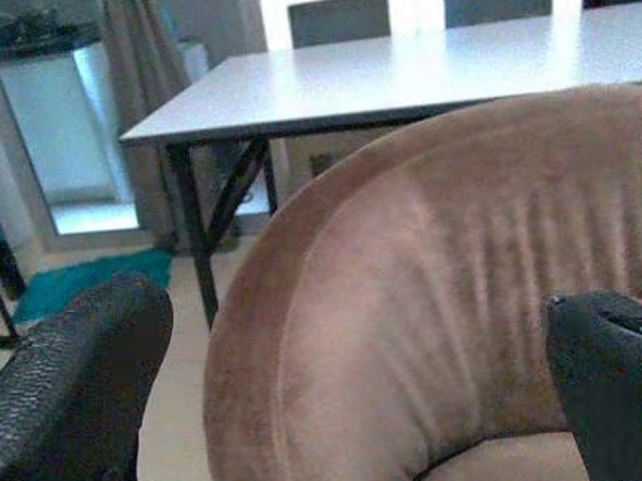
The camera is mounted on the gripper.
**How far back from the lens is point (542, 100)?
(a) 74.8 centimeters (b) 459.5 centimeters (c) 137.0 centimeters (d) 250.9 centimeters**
(a)

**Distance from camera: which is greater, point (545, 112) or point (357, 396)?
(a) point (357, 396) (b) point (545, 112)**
(b)

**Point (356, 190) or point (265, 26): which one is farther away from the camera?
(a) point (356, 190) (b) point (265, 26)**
(b)

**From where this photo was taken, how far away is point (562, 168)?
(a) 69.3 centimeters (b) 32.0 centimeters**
(a)

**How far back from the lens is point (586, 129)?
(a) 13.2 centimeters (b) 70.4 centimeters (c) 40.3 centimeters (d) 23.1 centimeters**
(b)

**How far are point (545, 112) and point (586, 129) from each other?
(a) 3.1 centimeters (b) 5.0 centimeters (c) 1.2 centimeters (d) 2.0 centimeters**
(b)

